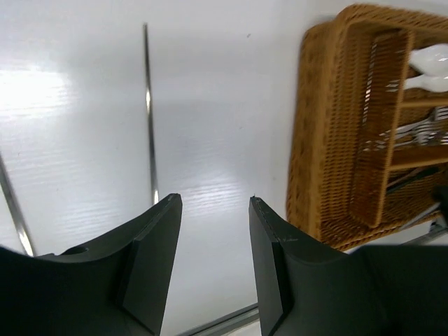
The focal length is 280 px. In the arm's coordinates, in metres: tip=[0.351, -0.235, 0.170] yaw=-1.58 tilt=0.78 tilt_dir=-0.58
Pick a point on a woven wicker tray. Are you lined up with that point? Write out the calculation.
Woven wicker tray: at (353, 99)
Going straight down, the gripper lands at: (149, 154)
Error right in the image: about 0.277 m
Error up in the image: about 0.056 m
Image right, in the arm's axes = (cos(yaw), sin(yaw)) = (cos(-1.58), sin(-1.58)) = (-0.009, -1.000)
Image up, in the arm's axes = (-sin(yaw), cos(yaw)) = (1.000, -0.009)
Move = error right * image right + error up * image up = 0.277 * (-0.009, -1.000) + 0.056 * (1.000, -0.009) = (0.054, -0.278) m
Goal = tip + move = (0.351, -0.235) + (0.054, -0.278) = (0.405, -0.513) m
Distance to move = sqrt(0.054^2 + (-0.278)^2) = 0.283 m
Lined up (within 0.02 m)? 0.283 >= 0.02, so no
